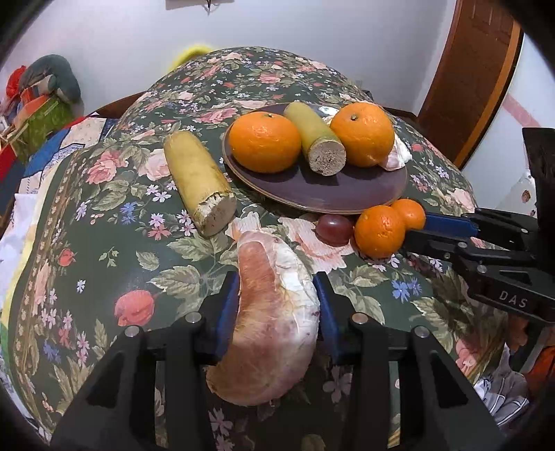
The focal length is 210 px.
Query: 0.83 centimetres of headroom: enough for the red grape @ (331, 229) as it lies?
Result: No.
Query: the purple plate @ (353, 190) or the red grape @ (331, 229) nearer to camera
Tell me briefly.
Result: Should be the red grape.
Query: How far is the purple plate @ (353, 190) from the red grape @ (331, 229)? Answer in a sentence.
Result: I'd say 6.6 centimetres.
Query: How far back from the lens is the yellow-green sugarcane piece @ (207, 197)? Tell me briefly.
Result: 13.1 centimetres, roughly.
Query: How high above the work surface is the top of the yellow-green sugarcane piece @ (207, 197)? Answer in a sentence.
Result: Its top is 2.8 centimetres up.
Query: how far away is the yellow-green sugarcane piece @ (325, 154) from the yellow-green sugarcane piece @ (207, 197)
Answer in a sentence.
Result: They're about 9.9 centimetres apart.
